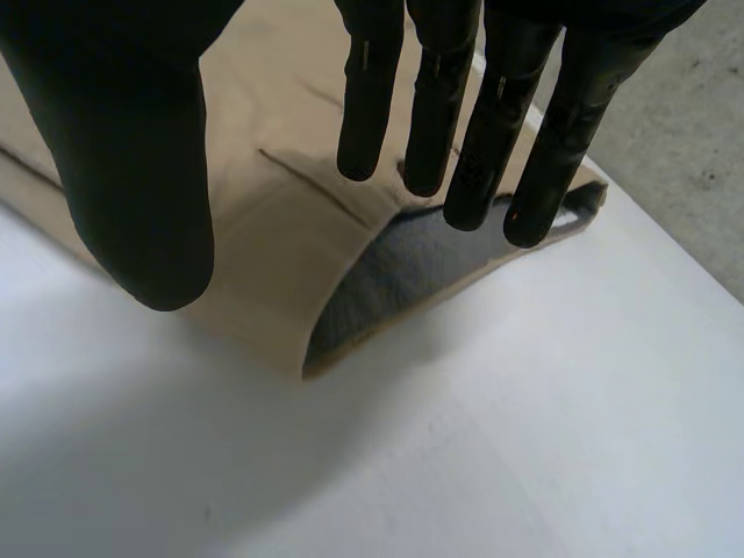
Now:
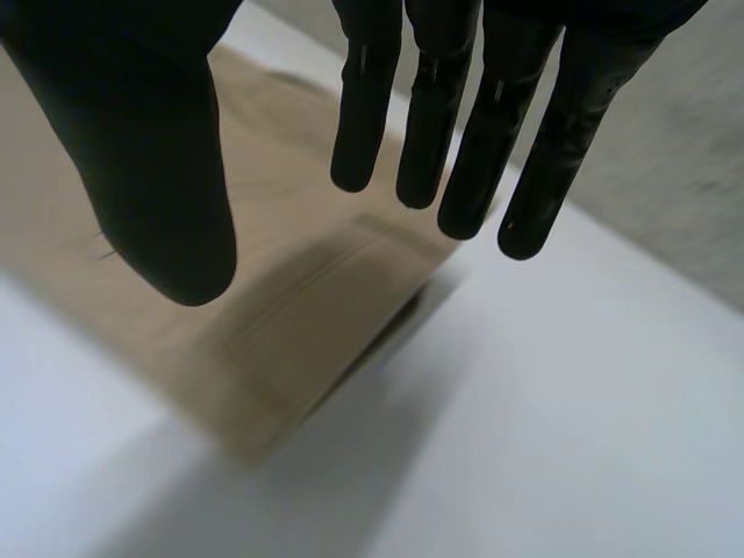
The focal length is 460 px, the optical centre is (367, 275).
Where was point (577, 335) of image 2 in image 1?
[706, 414]
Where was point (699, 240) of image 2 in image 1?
out of view
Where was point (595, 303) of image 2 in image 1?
[730, 386]
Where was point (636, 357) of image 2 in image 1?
out of view
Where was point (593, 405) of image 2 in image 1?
[719, 501]
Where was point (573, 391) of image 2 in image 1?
[697, 477]
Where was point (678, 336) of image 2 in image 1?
out of view
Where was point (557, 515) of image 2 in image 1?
out of view
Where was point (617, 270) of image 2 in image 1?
out of view
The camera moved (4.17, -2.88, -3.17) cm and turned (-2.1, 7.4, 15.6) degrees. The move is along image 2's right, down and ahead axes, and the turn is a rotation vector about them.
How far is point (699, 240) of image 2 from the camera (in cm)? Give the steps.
Same point in image 1: out of view, so can't triangulate
Depth by eye: about 58.0 cm
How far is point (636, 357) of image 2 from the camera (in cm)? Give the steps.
Same point in image 1: out of view, so can't triangulate
Depth by eye: about 43.3 cm
